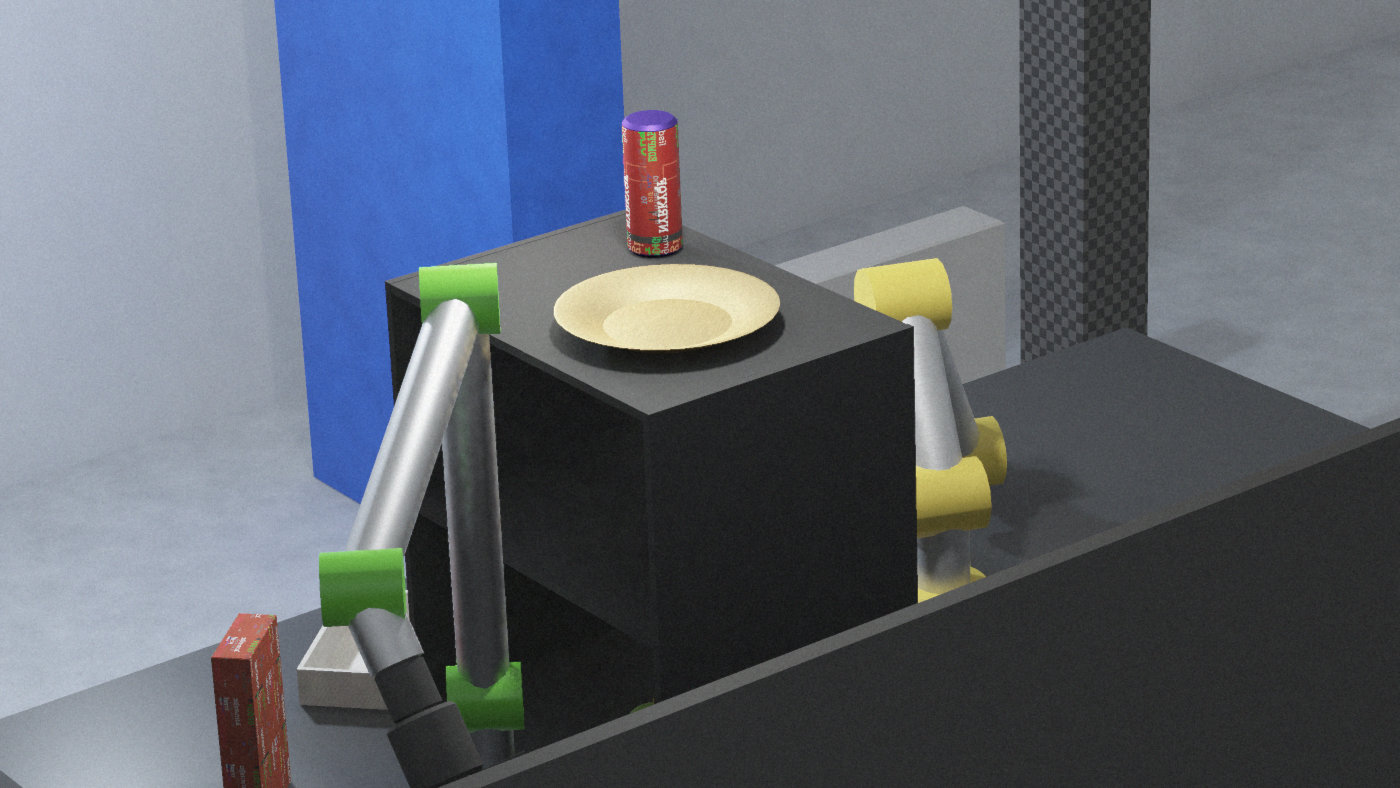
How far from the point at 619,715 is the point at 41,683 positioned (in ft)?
5.946

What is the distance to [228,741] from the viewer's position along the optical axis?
11.891ft

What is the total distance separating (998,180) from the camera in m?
7.129

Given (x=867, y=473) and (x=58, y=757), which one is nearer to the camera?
(x=867, y=473)

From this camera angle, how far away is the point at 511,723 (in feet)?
11.560

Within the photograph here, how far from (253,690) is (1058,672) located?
82.8cm

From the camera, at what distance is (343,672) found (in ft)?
12.658

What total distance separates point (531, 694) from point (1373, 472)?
0.942m

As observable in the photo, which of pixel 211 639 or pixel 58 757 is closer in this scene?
pixel 58 757

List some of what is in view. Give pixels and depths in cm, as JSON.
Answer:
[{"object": "box", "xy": [251, 705], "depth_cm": 360.4}]

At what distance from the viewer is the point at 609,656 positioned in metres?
3.935

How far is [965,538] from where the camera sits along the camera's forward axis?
3.969 meters

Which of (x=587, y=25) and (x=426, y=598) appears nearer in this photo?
(x=426, y=598)

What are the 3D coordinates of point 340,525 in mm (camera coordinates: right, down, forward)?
(-542, 198, 5863)

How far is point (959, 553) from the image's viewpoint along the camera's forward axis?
3.968 metres

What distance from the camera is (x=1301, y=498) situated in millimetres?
3291

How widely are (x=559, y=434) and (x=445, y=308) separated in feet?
1.651

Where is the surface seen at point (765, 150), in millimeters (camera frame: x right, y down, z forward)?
(115, -428, 6838)
